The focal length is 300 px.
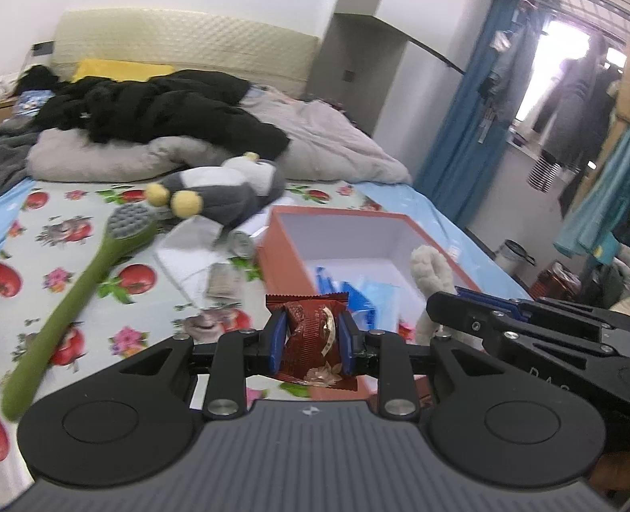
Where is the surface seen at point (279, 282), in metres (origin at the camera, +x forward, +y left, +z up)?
(0.449, 0.053, -0.040)

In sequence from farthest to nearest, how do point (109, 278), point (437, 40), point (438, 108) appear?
point (438, 108), point (437, 40), point (109, 278)

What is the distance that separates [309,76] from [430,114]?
1.035 meters

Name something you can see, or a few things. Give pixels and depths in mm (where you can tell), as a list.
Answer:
- fluffy toy (429, 273): 176 mm
- orange box (281, 253): 444 mm
- fruit-print sheet (53, 237)
- long green brush (83, 292): 341 mm
- small roll (239, 241): 531 mm
- dark red snack packet (313, 341): 136 mm

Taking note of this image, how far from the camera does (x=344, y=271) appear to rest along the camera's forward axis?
0.596 m

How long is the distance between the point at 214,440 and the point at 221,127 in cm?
74.4

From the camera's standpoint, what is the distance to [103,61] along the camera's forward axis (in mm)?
1139

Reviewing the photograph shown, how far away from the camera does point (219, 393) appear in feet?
0.216

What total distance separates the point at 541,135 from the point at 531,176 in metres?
0.258

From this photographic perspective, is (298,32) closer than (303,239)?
No

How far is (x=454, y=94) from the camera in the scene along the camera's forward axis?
2.107 meters

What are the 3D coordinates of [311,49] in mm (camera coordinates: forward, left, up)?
(1793, 25, 1486)

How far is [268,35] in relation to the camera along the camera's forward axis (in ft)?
5.238

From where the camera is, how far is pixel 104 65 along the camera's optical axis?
44.87 inches

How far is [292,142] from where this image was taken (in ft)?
2.756

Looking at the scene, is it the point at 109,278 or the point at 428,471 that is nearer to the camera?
the point at 428,471

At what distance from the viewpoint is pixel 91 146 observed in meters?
0.585

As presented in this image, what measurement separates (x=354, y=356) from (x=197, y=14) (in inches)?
81.82
